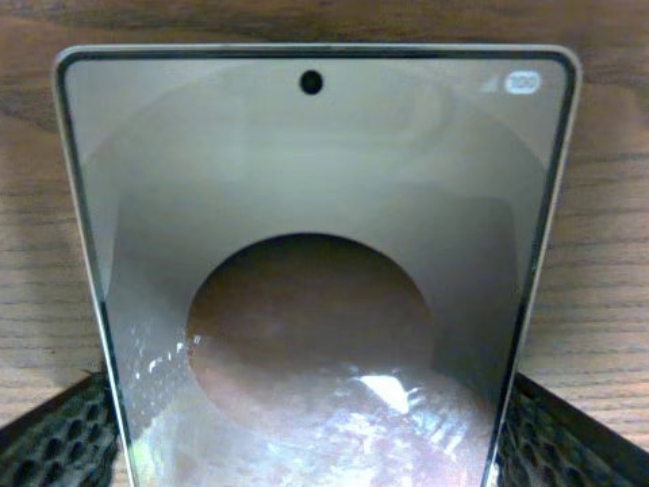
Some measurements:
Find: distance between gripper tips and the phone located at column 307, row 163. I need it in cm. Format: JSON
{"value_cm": 5}
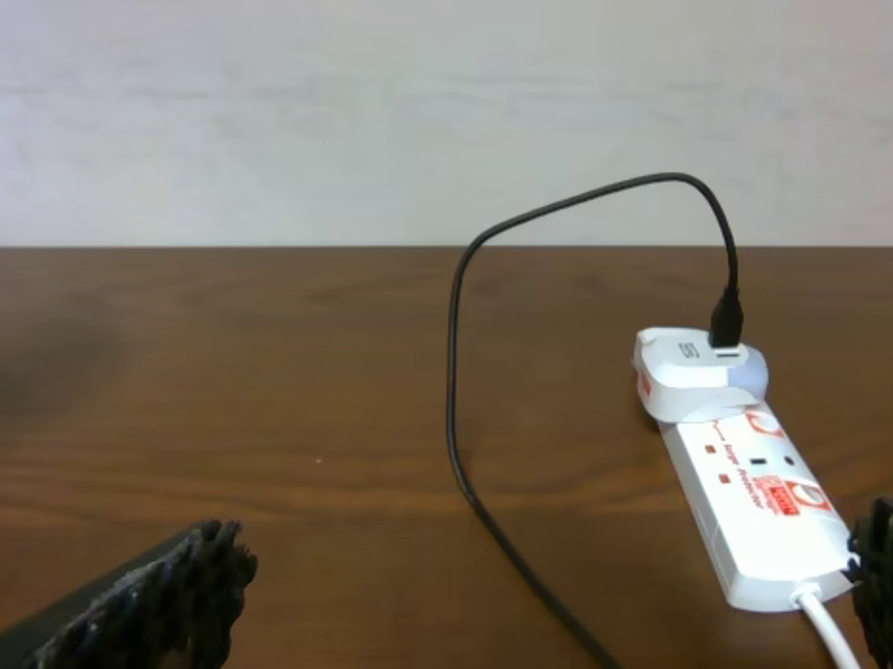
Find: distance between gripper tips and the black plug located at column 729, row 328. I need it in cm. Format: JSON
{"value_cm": 28}
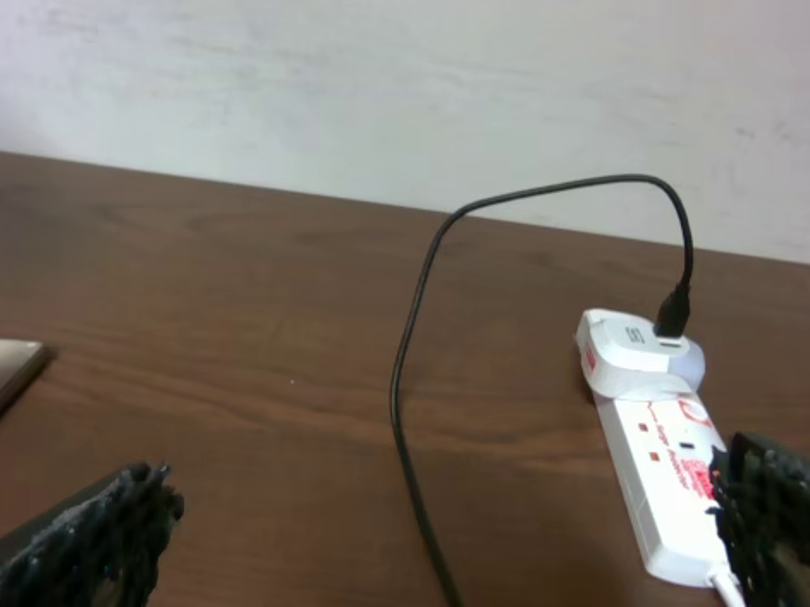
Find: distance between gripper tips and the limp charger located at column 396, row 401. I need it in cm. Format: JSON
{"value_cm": 26}
